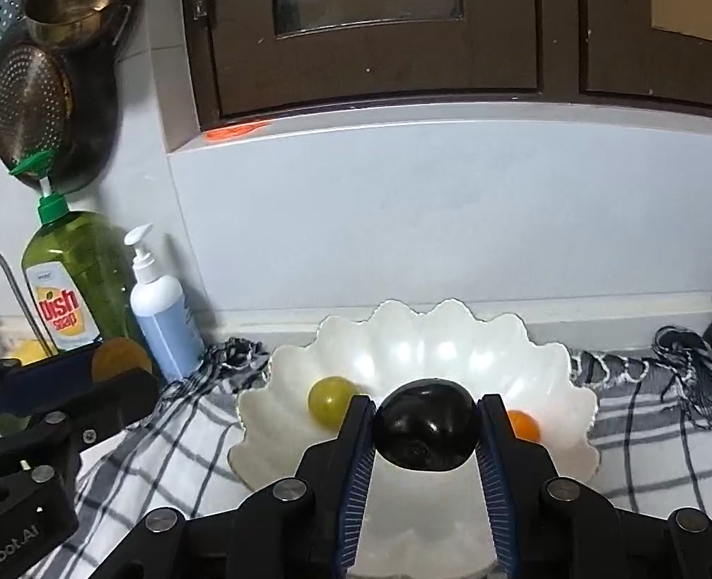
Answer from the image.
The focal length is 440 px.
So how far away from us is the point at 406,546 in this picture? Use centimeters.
Estimated at 27.4 cm.
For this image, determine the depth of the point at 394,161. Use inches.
It's about 14.8 in away.
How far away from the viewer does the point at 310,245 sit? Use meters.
Close to 0.436 m.
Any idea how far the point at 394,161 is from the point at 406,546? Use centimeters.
Just about 31.6 cm.
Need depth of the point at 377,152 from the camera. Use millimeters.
Approximately 375 mm.
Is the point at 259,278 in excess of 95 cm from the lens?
no
